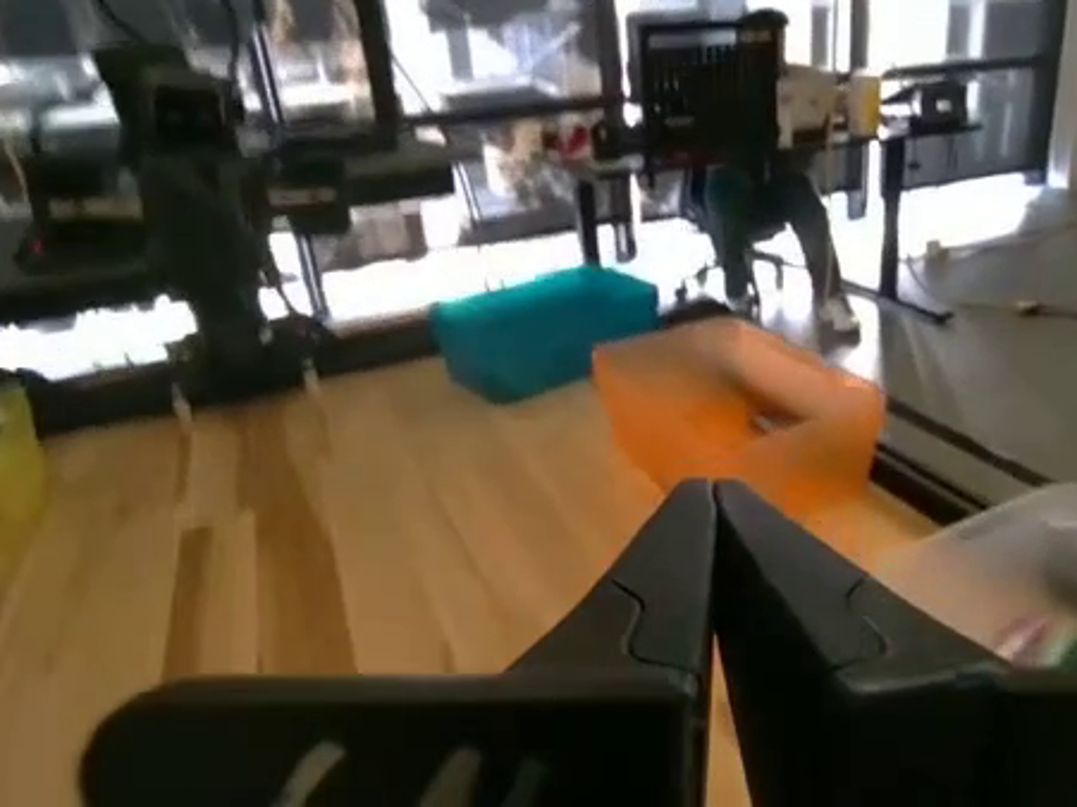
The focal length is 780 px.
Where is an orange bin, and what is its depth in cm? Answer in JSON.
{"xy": [734, 409], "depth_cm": 60.3}
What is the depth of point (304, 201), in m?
0.553
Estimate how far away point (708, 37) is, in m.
2.386
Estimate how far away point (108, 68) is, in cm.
53.7
